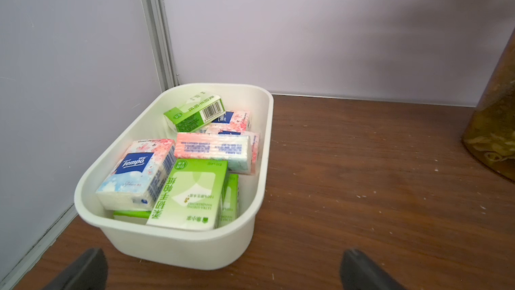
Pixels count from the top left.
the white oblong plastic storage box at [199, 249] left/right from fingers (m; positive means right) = -0.022
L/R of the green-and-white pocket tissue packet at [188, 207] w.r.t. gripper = left
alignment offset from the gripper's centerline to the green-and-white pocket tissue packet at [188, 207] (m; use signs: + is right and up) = [-0.032, -0.052]
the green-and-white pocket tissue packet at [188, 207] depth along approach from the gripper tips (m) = 0.075
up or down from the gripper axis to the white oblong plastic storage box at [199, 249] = down
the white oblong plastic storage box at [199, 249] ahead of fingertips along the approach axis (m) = 0.055
